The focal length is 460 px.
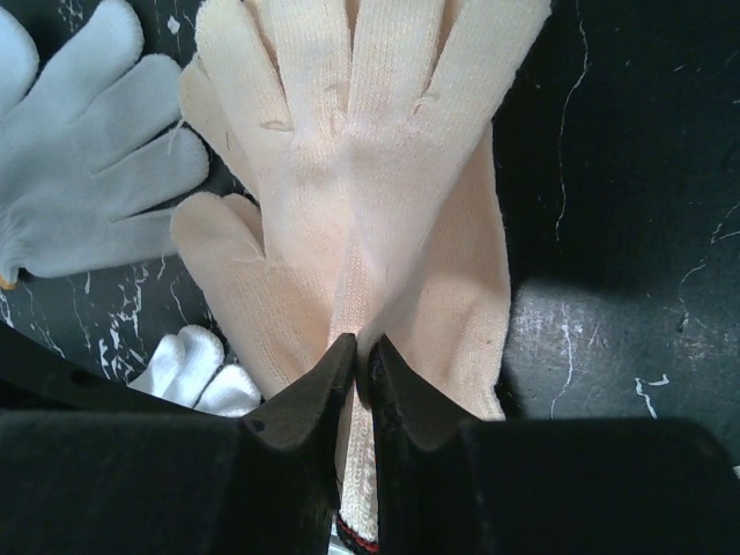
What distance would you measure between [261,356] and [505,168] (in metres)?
0.111

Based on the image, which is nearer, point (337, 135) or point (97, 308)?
point (337, 135)

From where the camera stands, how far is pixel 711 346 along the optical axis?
150 mm

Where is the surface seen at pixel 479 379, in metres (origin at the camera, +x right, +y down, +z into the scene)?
(0.042, 0.038, 0.177)

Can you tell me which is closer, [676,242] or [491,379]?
[676,242]

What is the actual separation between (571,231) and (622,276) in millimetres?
23

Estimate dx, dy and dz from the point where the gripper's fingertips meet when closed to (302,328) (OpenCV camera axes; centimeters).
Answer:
(-2.4, -0.2, 2.4)

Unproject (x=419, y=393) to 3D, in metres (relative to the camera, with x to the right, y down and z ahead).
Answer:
(0.010, 0.022, 0.091)

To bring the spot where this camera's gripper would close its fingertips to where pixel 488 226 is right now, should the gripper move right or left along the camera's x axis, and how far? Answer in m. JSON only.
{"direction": "right", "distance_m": 0.046}

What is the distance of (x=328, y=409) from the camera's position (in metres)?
0.083

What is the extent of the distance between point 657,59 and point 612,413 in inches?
4.81

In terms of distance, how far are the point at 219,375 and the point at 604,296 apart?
0.194 m

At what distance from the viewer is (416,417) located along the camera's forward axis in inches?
3.07

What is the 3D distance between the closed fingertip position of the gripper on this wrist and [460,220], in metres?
0.059

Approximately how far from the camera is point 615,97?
138 mm

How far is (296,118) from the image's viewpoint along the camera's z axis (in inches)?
6.53

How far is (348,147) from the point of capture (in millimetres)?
159

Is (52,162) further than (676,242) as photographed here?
Yes

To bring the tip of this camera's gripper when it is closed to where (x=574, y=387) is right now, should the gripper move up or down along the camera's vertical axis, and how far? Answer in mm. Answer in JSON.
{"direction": "down", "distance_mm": 21}

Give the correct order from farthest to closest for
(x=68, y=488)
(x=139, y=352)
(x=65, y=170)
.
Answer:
(x=139, y=352), (x=65, y=170), (x=68, y=488)

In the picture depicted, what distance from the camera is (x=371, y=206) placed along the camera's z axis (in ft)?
0.524

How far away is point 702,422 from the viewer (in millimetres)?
159

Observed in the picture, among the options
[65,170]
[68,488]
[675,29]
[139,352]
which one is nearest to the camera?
[68,488]

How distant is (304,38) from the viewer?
0.156m

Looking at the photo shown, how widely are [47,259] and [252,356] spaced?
0.188 metres

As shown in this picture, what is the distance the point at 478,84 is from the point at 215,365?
0.193m

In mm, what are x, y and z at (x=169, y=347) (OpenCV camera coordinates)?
(-110, 36, 247)
